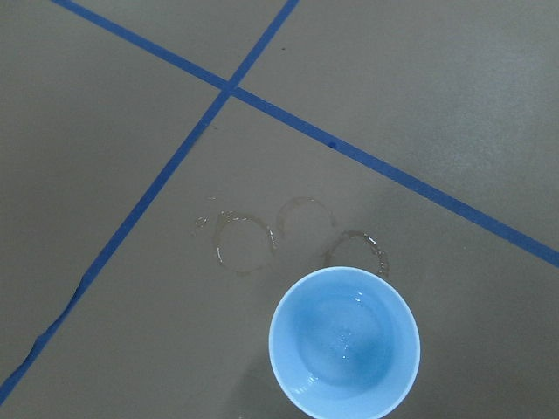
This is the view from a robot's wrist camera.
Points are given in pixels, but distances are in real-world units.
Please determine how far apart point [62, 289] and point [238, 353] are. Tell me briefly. Straight line: 15.2 cm.
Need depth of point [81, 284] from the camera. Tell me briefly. Estimated at 32.1 cm.
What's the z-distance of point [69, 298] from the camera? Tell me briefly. Roughly 31.9 cm from the viewpoint.
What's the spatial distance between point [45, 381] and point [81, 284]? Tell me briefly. Around 7.5 cm.
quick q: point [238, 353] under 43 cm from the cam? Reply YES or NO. YES.
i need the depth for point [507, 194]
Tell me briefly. Somewhere near 29.9 cm.
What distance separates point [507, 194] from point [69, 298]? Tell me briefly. Roughly 34.6 cm.
